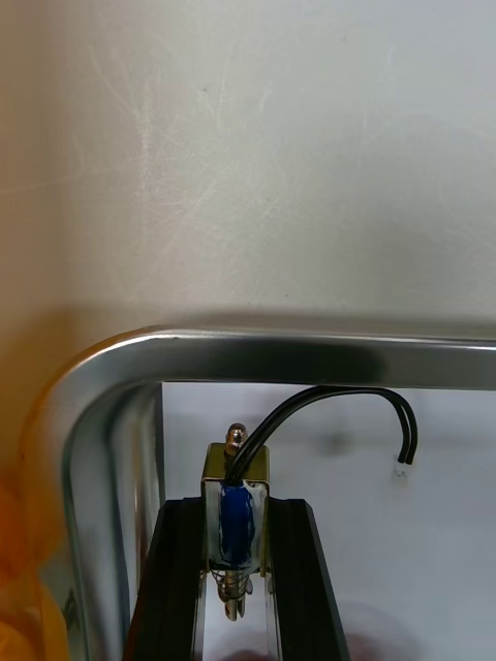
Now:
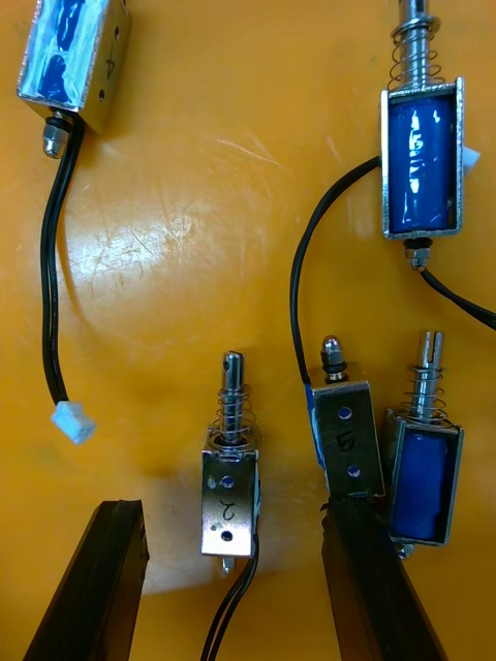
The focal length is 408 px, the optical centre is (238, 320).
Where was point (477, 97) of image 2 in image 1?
out of view
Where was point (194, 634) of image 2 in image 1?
out of view
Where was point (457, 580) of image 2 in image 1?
out of view
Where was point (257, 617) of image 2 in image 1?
out of view
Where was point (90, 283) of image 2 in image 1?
out of view
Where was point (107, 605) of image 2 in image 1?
on the gripper
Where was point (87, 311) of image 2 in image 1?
out of view
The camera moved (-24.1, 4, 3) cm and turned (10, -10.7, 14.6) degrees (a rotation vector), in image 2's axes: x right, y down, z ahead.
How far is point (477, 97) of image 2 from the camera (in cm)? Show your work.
Same point in image 1: out of view, so can't triangulate
Estimated depth ~ 9.5 cm
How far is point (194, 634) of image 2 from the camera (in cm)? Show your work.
Same point in image 1: out of view, so can't triangulate
Estimated depth ~ 12.3 cm
